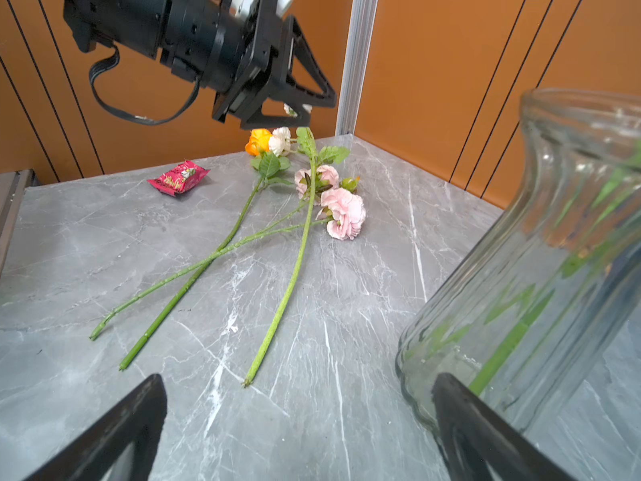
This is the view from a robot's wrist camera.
1. how far do I still have to push forward to be even with the green stem at (x=264, y=344)
Approx. 4.6 inches.
2. What left-right shift would put the TCP in line with the vase?
I'd say 4.7 inches right.
3. Please report the distance between the fingertips and the red wrapper.
It measures 16.9 inches.
4. Does the hand's line of travel pass the green stem at (x=264, y=344) at a distance of 1.9 inches or less? True or false?
False
5. What's the approach distance from the fingertips to the vase?
It's 1.8 inches.
